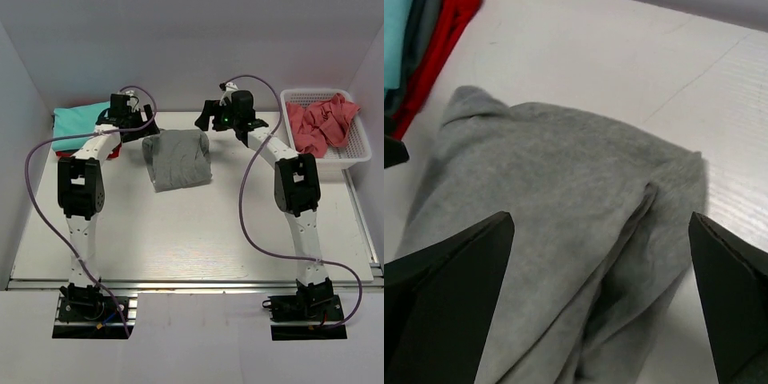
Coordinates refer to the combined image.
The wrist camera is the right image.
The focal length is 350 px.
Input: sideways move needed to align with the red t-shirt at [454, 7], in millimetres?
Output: Left: 170 millimetres.
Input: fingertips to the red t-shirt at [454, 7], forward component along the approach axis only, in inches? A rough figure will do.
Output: 12 inches.
